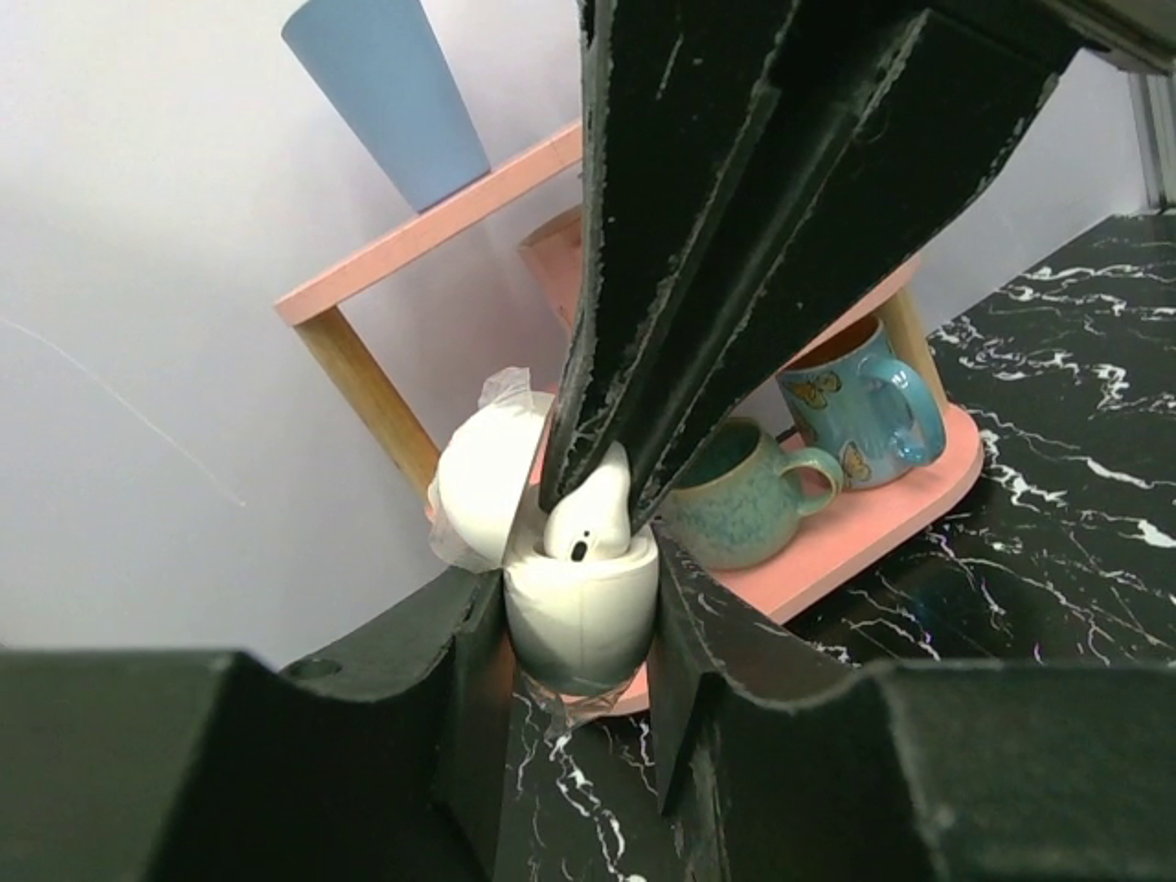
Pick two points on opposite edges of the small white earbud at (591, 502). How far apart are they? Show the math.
True span ≈ 1.0 cm
Edges: (558, 503), (628, 501)
Span in the image = √((628 - 558)² + (503 - 501)²) = 70 px
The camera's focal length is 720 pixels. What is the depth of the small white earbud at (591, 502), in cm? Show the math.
Distance = focal length × true span / span in the image = 720 × 1.0 / 70 = 10.3 cm
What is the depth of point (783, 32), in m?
0.076
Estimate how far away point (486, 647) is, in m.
0.084
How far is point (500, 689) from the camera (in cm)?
10.2
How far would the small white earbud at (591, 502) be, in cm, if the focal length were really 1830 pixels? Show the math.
Distance = focal length × true span / span in the image = 1830 × 1.0 / 70 = 26.1 cm
